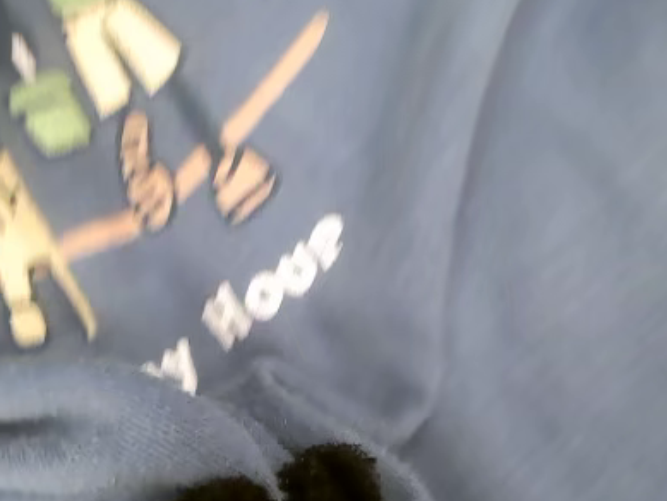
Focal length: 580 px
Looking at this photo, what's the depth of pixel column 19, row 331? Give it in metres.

0.12

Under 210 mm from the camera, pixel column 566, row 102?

Yep.

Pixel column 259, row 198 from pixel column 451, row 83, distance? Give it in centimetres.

4

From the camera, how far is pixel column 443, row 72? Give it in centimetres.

12

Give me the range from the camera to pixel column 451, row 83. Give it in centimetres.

12

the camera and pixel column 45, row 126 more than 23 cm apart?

Nope.

